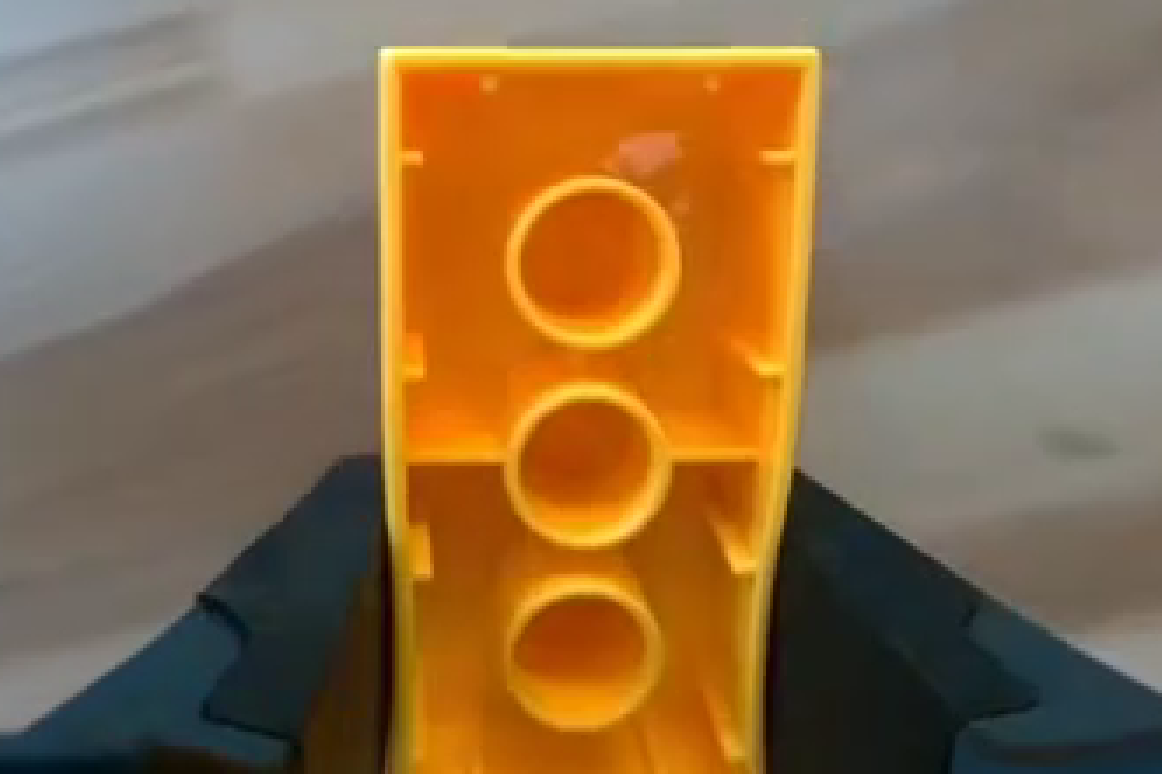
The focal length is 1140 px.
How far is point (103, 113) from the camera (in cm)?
12.6
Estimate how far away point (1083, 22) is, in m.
0.130
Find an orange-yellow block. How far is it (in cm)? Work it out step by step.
Location: (596, 169)
Endpoints: (386, 450), (792, 450)
Size in pixels = 792 − 386 = 406 px
Physical size ≈ 3.1 cm
Depth = focal length × physical size / size in pixels = 1140 × 3.1 / 406 = 8.7 cm
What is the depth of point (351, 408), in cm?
13.3
